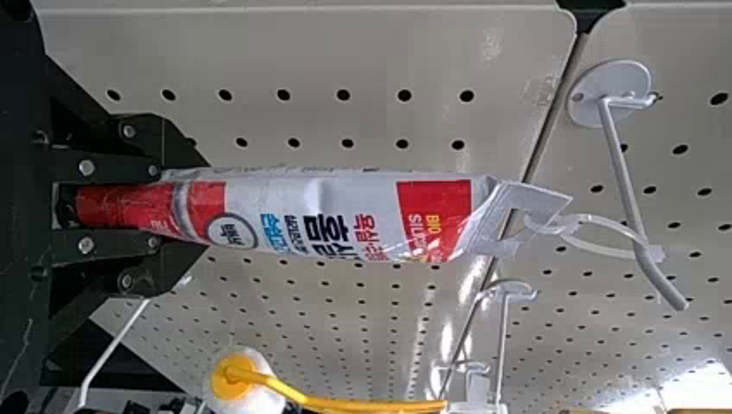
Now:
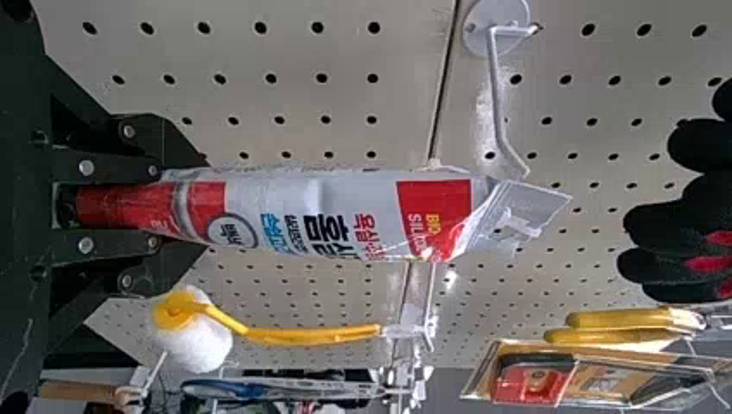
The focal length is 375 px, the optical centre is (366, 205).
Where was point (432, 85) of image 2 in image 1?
[523, 153]
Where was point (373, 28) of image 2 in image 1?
[466, 96]
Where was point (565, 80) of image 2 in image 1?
[679, 150]
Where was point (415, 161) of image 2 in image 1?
hidden
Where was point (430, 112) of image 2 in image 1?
[516, 179]
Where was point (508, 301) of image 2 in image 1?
[573, 359]
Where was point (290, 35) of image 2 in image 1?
[374, 102]
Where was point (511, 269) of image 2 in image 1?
[582, 330]
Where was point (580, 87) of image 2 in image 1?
[697, 157]
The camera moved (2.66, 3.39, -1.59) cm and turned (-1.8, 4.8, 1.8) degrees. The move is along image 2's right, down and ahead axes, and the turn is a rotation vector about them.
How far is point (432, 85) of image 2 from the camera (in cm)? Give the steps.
Same point in image 1: (523, 153)
Lens distortion: small
Corrected for the turn = (523, 153) rotated by (1.8, -4.8, -1.8) degrees = (486, 138)
Parallax in x = 486 - 432 = 54 px
Pixels from centre = 486 - 366 = 120 px
Depth = (focal length · move right - pixels from centre · move ahead) / parallax = (375 · 2.66 - 120 · (-1.59)) / 54 = (997.5 - (-190.8)) / 54 = 1188.3 / 54 = 22.0 cm
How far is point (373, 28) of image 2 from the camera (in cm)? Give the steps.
Same point in image 1: (466, 96)
Lens distortion: small
Corrected for the turn = (466, 96) rotated by (1.8, -4.8, -1.8) degrees = (430, 83)
Parallax in x = 430 - 373 = 57 px
Pixels from centre = 430 - 366 = 64 px
Depth = (focal length · move right - pixels from centre · move ahead) / parallax = (375 · 2.66 - 64 · (-1.59)) / 57 = (997.5 - (-101.76)) / 57 = 1099.26 / 57 = 19.3 cm
